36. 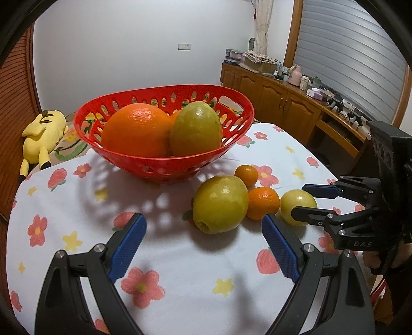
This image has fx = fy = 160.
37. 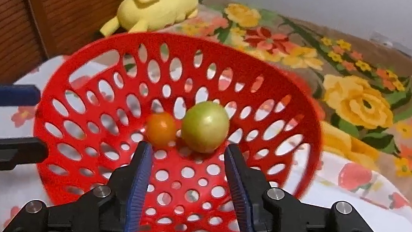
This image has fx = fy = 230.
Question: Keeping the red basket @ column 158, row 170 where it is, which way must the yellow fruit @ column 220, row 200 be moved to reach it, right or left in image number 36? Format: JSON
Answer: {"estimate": "left"}

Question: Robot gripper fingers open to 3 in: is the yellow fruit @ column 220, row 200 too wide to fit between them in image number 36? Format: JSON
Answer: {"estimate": false}

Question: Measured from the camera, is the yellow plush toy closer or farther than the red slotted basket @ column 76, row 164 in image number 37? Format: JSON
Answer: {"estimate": "farther"}

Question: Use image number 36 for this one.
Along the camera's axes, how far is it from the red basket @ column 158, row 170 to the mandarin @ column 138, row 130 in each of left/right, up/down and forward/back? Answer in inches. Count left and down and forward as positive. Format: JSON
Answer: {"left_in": 1.1, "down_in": -1.6, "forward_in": 0.4}

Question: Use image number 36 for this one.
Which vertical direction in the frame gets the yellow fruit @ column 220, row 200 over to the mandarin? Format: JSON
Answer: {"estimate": "up"}

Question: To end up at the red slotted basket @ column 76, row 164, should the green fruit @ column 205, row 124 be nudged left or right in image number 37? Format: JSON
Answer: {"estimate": "left"}

